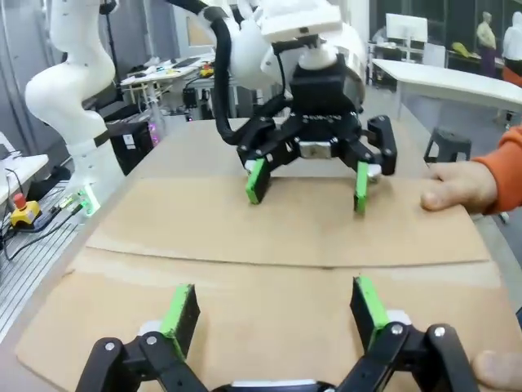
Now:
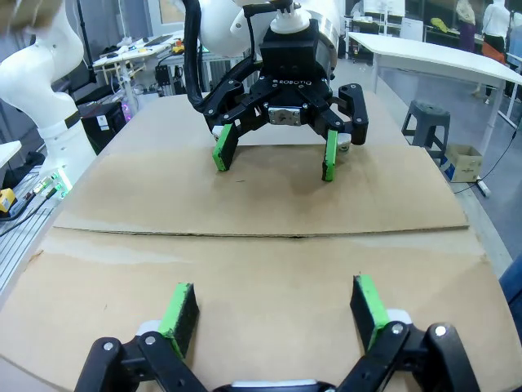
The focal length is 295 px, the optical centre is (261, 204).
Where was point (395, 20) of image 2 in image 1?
[417, 46]
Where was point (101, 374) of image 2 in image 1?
on the gripper
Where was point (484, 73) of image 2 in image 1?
[506, 100]
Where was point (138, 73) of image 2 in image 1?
[165, 94]
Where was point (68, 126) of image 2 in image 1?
[97, 145]
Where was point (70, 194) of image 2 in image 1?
[100, 214]
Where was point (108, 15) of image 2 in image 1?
[136, 35]
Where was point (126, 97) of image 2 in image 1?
[153, 117]
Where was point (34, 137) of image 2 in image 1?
[60, 151]
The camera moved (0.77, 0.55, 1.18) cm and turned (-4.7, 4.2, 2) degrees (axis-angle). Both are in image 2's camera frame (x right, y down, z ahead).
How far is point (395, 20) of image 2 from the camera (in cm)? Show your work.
Same point in image 1: (417, 46)
Lens distortion: too large to triangulate
Depth ≈ 335.9 cm
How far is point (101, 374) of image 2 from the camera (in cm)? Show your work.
Same point in image 1: it moves with the camera, so can't triangulate
Depth ≈ 7.4 cm
